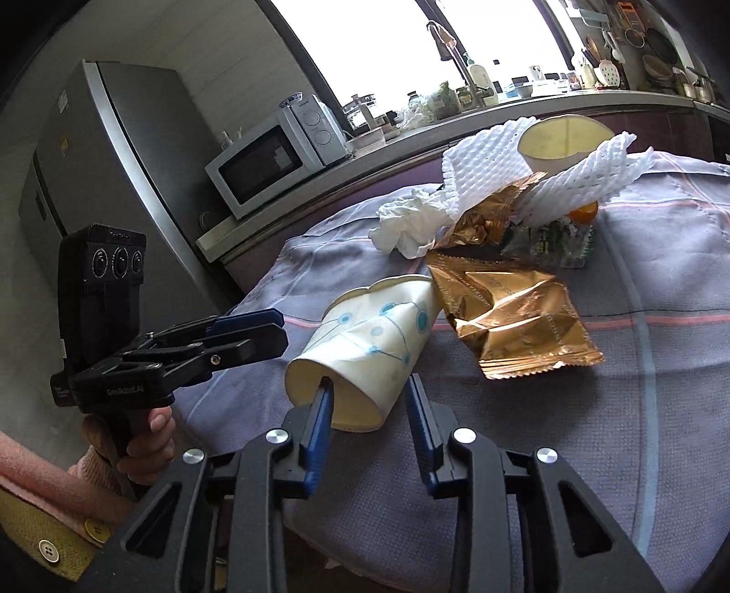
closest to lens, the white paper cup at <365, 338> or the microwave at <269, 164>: the white paper cup
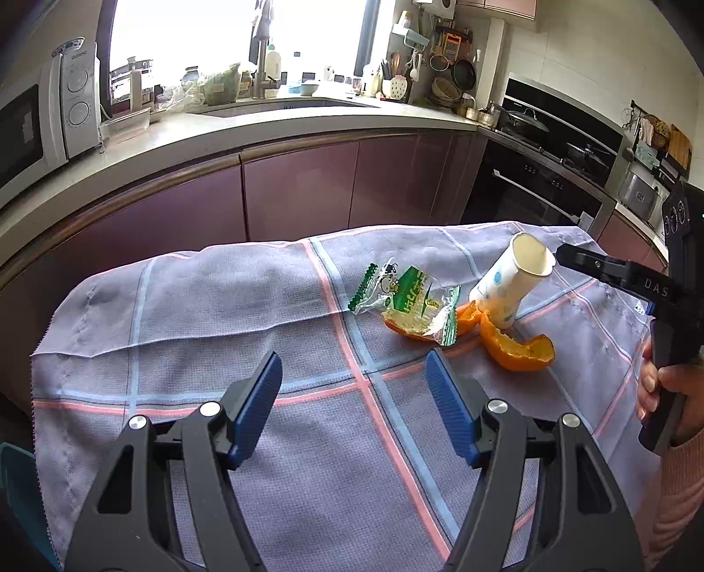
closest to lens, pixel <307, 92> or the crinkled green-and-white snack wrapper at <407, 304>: the crinkled green-and-white snack wrapper at <407, 304>
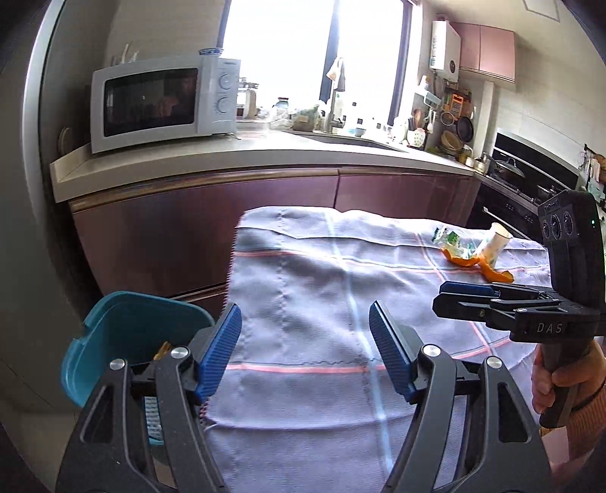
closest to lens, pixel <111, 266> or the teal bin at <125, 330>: the teal bin at <125, 330>
